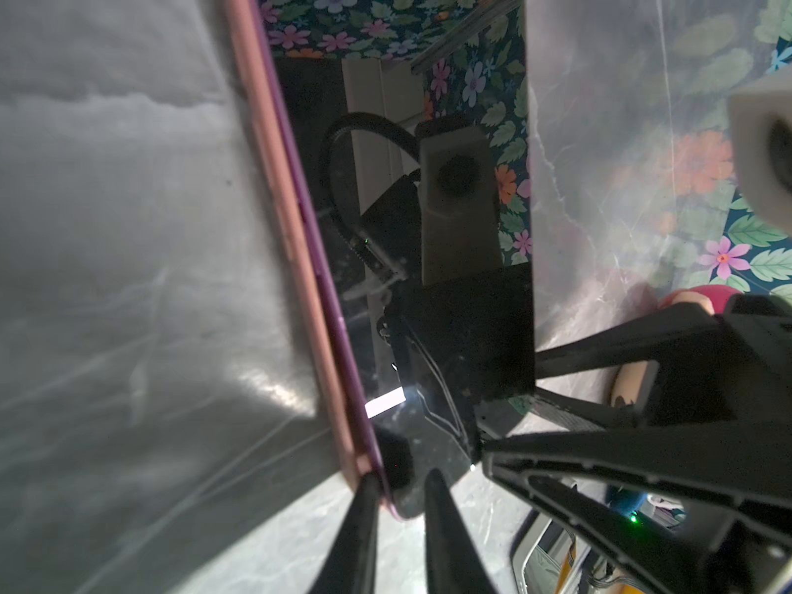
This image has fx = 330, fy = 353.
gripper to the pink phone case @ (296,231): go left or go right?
left
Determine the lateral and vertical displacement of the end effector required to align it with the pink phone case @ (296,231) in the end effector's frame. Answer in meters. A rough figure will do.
left: 0.02 m / up: 0.07 m
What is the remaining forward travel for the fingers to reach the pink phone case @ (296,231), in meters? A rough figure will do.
0.01 m
